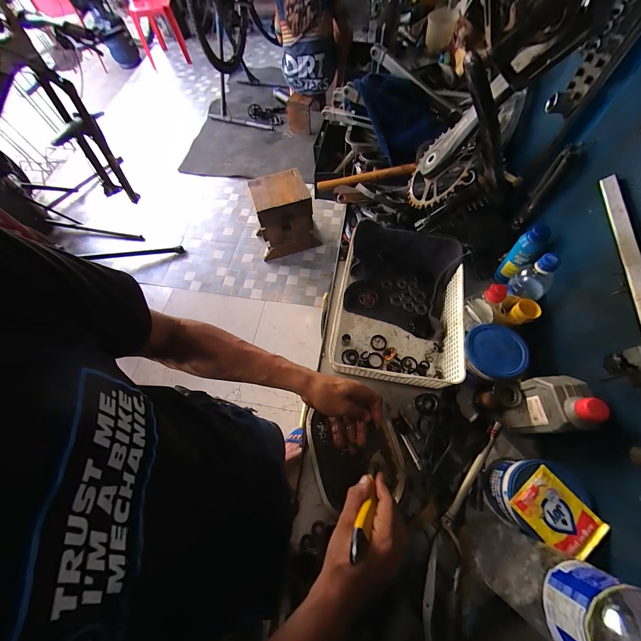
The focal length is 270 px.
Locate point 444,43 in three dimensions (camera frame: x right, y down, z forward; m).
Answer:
(0.491, -1.097, 1.066)

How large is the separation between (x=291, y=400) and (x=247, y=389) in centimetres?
23.2

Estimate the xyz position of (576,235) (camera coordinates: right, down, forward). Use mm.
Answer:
(447, -149, 470)

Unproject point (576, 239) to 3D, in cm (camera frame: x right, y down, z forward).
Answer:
(44.7, -14.1, 47.0)

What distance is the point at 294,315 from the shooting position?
1.529m

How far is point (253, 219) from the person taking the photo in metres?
1.896

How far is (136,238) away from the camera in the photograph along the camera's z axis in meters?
1.848

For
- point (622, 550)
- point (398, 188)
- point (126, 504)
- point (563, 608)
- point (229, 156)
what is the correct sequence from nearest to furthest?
point (126, 504) → point (563, 608) → point (622, 550) → point (398, 188) → point (229, 156)

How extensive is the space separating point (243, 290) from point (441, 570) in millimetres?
1520

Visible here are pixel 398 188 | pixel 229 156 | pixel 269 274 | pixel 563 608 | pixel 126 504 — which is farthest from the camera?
pixel 229 156

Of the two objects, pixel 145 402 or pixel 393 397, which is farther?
pixel 393 397

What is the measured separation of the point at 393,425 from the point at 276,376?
246 mm

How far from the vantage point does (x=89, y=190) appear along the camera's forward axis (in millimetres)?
1947

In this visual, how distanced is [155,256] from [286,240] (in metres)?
0.861

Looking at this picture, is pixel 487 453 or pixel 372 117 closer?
pixel 487 453

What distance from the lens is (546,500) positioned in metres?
0.380

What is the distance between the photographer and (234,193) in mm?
1999

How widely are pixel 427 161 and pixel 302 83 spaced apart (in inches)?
87.19

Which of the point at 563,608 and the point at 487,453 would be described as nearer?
the point at 563,608

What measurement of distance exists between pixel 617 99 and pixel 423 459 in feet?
2.211

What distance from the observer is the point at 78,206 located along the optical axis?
78.58 inches

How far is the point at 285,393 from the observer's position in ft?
4.515

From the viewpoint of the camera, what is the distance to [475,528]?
451mm
